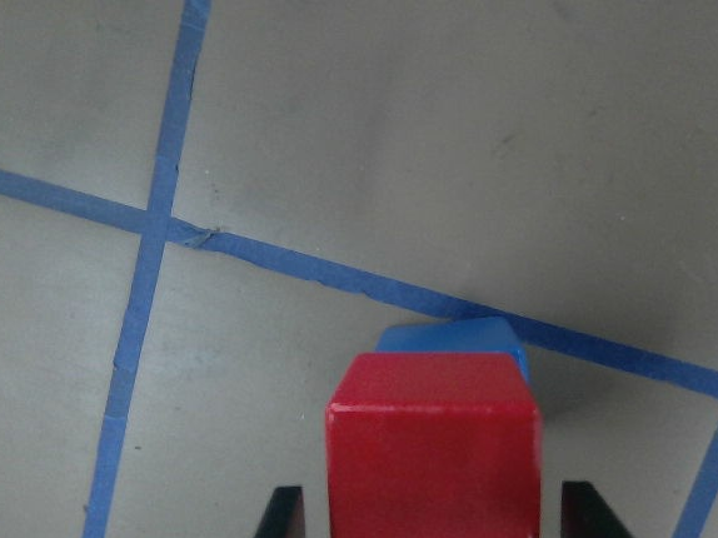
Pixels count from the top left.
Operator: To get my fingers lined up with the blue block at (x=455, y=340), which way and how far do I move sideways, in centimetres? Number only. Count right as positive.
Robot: 1.1
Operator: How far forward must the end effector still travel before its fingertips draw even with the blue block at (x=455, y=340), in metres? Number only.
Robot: 0.037
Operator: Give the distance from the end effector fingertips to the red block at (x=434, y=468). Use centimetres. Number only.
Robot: 3.3
